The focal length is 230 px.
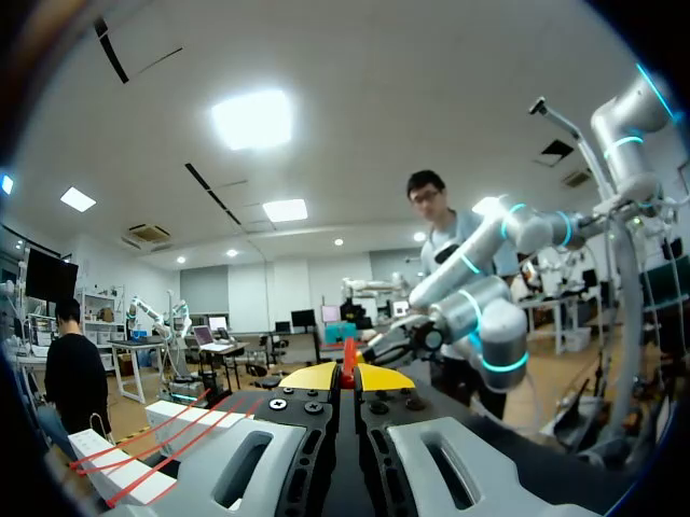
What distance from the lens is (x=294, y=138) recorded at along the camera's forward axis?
6.120 ft

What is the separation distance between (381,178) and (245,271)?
376.3cm

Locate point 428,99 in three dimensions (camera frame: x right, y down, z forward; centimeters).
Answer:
(67.0, -142.6, 148.7)

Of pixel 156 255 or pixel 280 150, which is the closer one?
pixel 280 150

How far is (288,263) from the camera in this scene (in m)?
4.921

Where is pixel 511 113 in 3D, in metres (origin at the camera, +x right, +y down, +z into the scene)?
(1.626, -1.541, 1.472)

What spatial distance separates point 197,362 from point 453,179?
6.618 meters

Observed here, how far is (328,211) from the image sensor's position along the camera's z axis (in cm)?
351.2

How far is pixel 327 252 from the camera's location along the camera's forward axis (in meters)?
5.012

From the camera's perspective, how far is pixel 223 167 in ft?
6.627

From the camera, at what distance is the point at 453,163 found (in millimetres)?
2444

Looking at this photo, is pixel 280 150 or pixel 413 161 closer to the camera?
pixel 280 150

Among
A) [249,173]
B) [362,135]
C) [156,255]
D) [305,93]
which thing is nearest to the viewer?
[305,93]

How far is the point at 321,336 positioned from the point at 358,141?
3978mm

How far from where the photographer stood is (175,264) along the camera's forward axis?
4.384 metres

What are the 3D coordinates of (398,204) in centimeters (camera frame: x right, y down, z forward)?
(77.2, -99.5, 351.8)

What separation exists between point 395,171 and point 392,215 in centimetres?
138.1

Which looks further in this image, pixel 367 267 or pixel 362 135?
pixel 367 267

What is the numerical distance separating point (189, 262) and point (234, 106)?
14.681ft

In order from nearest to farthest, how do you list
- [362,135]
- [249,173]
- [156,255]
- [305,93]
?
1. [305,93]
2. [362,135]
3. [249,173]
4. [156,255]

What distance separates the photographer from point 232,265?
4.902 m

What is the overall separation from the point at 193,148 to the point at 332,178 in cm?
165.7

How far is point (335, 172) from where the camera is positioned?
2537 millimetres
